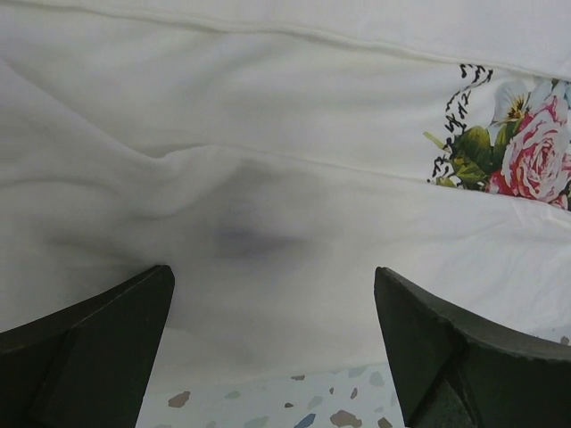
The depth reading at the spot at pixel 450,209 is 214mm.
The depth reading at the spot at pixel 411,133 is 186mm.
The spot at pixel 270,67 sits 146mm from the camera.
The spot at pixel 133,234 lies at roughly 142mm from the camera.
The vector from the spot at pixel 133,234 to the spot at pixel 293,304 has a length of 89mm.
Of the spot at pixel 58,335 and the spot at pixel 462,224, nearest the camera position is the spot at pixel 58,335.
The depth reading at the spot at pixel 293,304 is 185mm.
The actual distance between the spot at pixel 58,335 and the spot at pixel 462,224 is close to 220mm.
